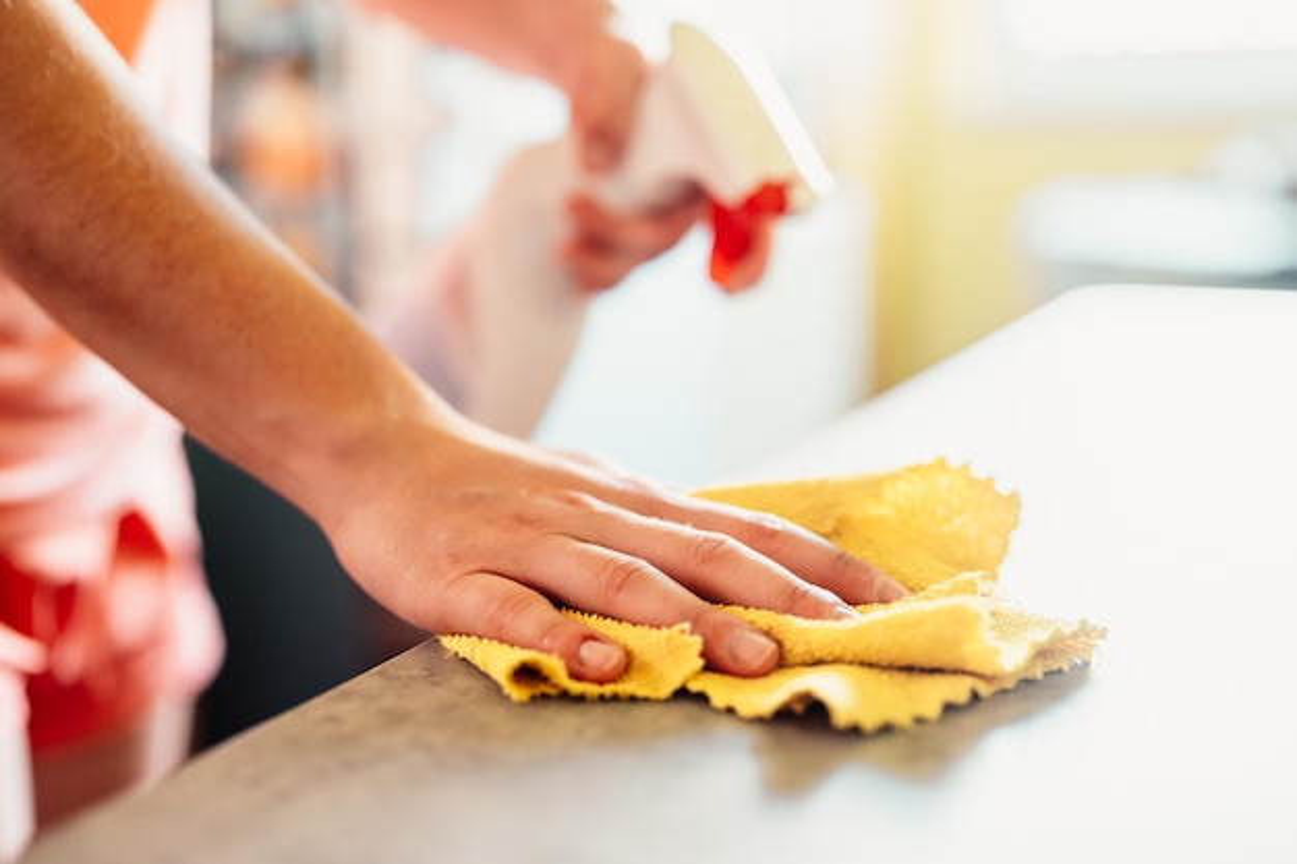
From the microfiber cloth at [871, 647], how far is the spray bottle at [657, 164]? Roughly is fine.
around 41 cm
How much is the width of the spray bottle? Roughly is fine.
around 9 cm
The spray bottle — depth? Roughly is fine.
around 100 cm
How far does the microfiber cloth at [871, 647] lie from the point of view of this shot? Roughly is fine.
around 63 cm
